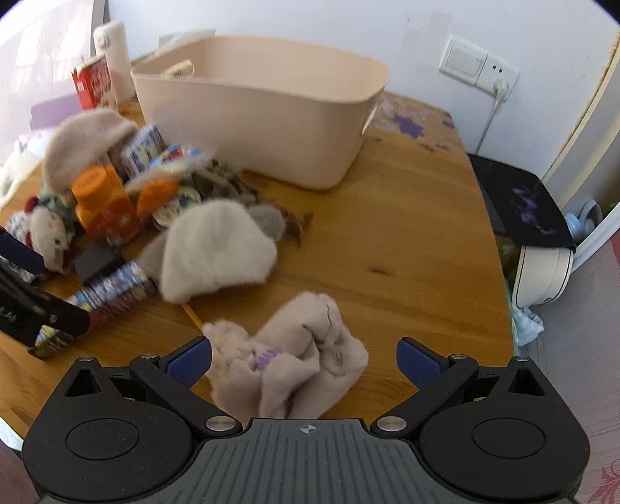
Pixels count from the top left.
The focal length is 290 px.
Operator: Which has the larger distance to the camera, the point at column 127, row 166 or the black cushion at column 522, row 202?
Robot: The black cushion at column 522, row 202.
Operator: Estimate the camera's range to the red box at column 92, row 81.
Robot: Around 0.28 m.
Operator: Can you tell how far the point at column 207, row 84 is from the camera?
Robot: Around 0.21 m.
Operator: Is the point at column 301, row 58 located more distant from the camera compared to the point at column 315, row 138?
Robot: Yes.
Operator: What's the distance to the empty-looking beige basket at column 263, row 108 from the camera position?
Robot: Around 0.22 m.
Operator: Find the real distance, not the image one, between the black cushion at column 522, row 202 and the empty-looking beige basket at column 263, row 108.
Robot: Around 0.49 m.
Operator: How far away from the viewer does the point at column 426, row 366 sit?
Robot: Around 0.09 m.
